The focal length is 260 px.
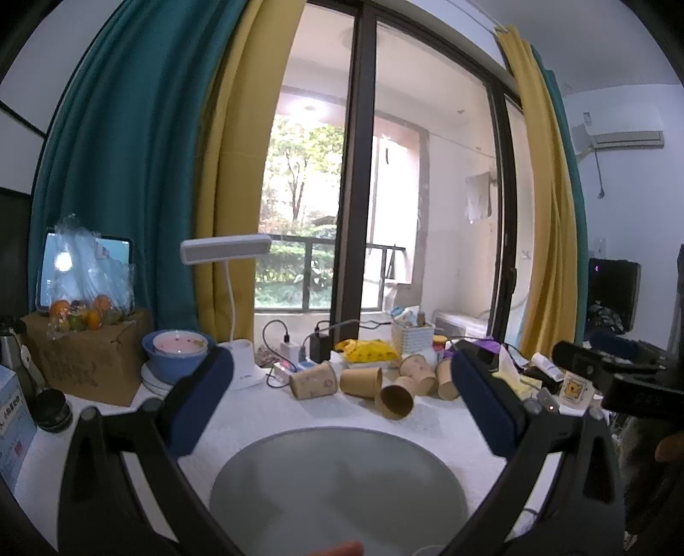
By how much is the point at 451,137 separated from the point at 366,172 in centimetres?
55.9

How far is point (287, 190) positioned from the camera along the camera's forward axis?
0.702 meters

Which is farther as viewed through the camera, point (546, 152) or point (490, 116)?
point (490, 116)

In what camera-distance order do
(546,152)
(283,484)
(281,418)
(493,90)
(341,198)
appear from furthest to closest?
(493,90) > (546,152) > (341,198) > (281,418) > (283,484)

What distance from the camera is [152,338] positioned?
430 mm

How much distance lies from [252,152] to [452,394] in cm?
65.3

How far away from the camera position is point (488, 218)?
111.9 centimetres

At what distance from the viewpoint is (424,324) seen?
674 millimetres

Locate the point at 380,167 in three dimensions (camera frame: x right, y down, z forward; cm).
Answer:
(13.7, -36.4, 82.2)

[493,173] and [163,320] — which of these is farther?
[493,173]

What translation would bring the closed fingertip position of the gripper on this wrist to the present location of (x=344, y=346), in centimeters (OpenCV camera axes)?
(1.4, 14.6, 52.6)

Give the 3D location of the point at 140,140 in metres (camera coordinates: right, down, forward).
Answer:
(-0.441, -0.299, 0.396)

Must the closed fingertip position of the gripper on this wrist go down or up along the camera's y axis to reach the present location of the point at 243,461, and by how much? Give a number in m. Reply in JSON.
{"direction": "down", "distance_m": 0.218}

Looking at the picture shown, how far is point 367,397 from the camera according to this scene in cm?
50.4

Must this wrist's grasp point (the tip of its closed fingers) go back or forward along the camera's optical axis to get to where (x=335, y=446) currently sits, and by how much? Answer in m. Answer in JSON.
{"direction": "forward", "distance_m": 0.208}

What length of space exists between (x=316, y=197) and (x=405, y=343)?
475 millimetres

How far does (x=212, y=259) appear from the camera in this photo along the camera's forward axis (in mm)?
384

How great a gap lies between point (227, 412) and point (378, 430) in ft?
0.867

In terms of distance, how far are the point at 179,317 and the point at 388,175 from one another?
76.3 centimetres

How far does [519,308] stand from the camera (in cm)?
118.5

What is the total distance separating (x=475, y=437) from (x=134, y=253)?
2.551ft

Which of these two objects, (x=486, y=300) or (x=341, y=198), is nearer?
(x=341, y=198)

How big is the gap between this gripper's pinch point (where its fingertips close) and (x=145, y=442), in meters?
0.100

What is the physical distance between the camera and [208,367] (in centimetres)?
8.8

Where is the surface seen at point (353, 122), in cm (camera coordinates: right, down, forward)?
(4.3, -46.3, 69.2)

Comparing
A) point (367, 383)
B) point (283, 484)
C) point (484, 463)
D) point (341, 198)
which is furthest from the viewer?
point (341, 198)

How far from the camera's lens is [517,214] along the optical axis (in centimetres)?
103.8
